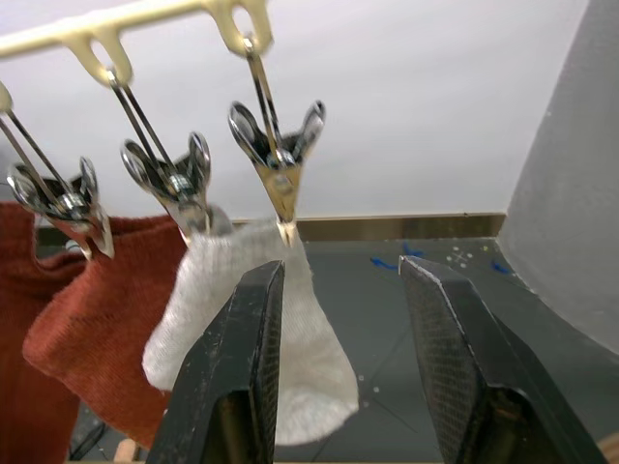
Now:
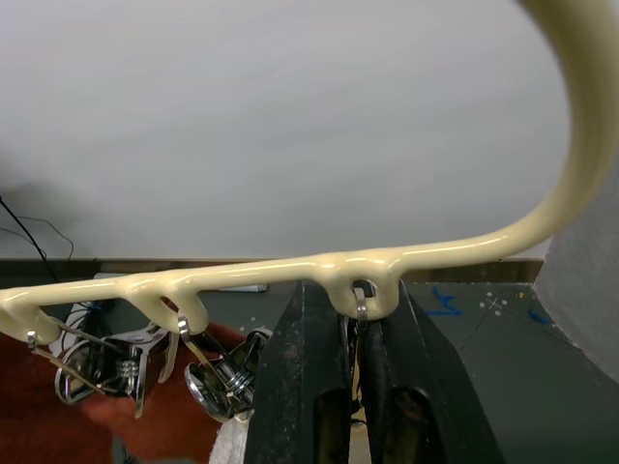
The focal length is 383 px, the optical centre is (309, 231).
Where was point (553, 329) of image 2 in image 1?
[513, 278]
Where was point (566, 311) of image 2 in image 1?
[525, 261]
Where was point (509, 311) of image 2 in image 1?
[473, 263]
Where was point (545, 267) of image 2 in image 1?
[506, 220]
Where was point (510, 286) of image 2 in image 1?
[475, 240]
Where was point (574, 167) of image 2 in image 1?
on the gripper
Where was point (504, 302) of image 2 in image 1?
[469, 255]
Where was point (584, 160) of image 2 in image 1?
on the gripper
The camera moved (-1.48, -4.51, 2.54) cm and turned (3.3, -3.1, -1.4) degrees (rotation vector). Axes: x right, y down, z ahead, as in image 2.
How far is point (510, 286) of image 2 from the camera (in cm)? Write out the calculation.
Same point in image 1: (475, 240)
Lens distortion: small
Without the rotation = (475, 240) rotated by (-3.3, 3.1, 1.4) degrees = (500, 267)
Disparity in y = 267 - 286 = -19 px
Pixels from centre = 267 - 231 = 36 px
Depth = (focal length * move down - pixels from centre * move ahead) / disparity = (383 * (-4.51) - 36 * 2.54) / (-19) = (-1727.33 - 91.44) / (-19) = -1818.77 / (-19) = 95.7 cm
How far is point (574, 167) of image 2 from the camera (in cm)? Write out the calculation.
Same point in image 1: it moves with the camera, so can't triangulate
Depth by eye: about 6.2 cm
